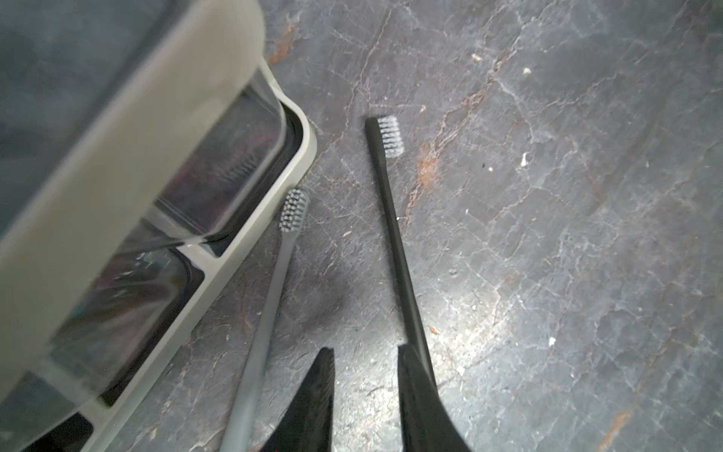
- sideways and up-down end effector shift to the toothbrush at (237, 435): 64mm to the left, 59mm down
